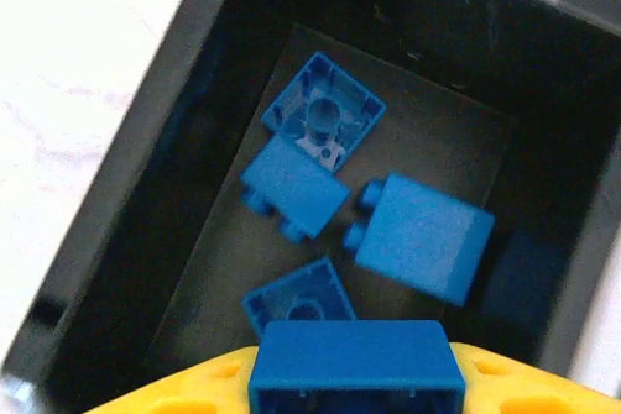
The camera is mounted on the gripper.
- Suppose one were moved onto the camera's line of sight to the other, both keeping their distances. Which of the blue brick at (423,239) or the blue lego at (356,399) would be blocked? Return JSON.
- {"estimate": "the blue brick"}
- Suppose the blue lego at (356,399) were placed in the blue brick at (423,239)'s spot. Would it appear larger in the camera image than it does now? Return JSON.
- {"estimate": "no"}
